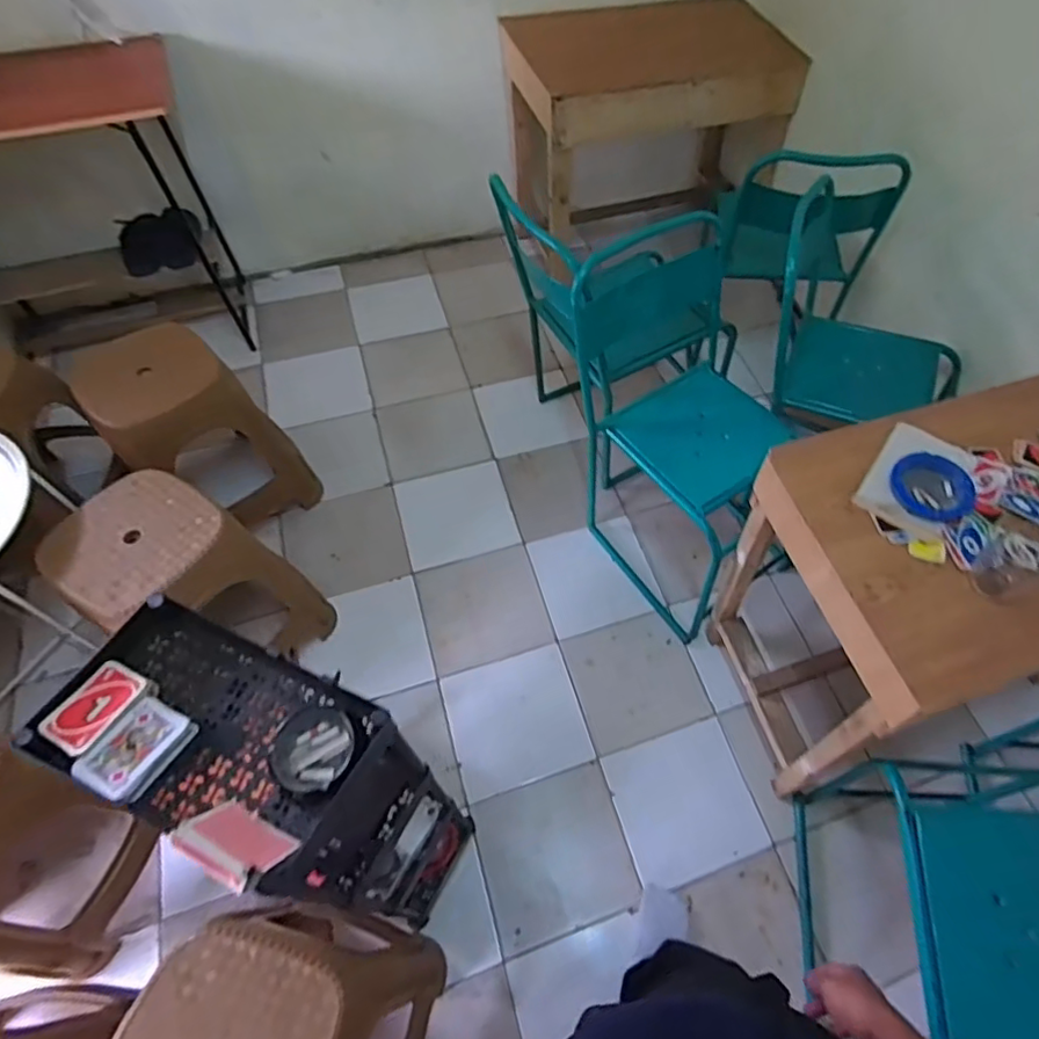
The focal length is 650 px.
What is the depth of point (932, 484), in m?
1.037
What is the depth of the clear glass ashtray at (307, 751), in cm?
69.7
